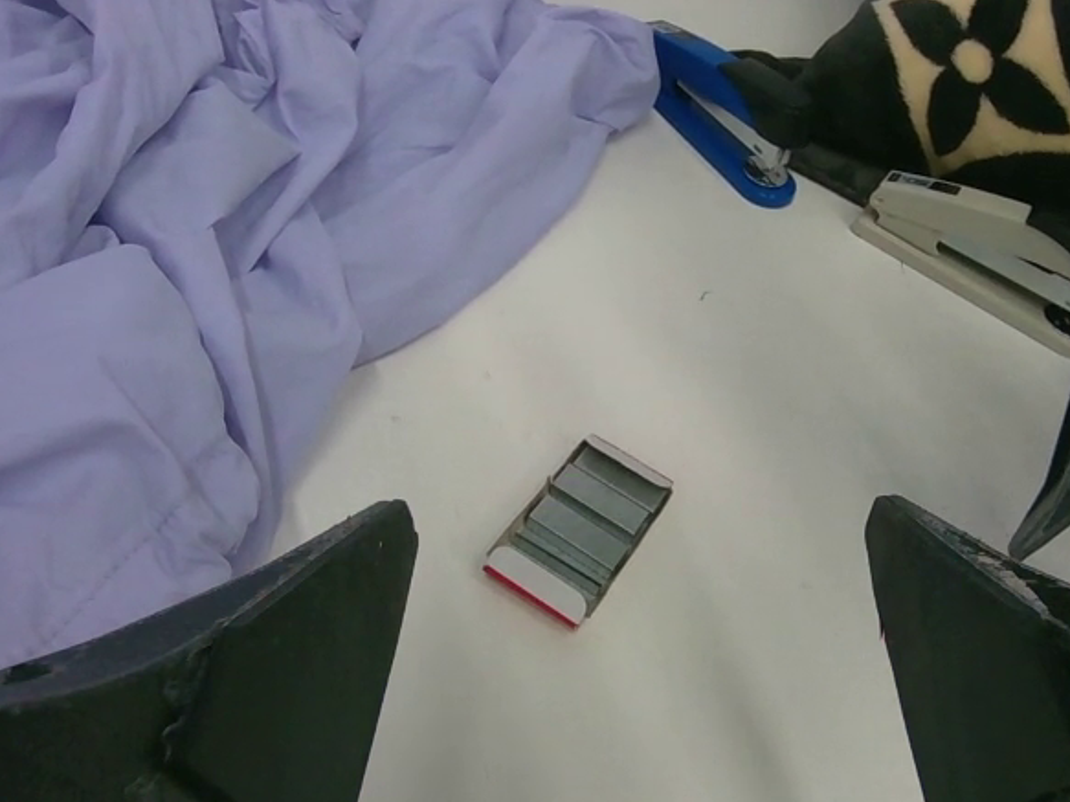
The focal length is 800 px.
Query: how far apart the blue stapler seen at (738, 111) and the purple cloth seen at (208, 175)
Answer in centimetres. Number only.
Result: 28.9
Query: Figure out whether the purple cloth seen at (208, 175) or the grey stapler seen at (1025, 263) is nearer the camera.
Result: purple cloth
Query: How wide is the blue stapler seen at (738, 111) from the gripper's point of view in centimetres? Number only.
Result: 6.3
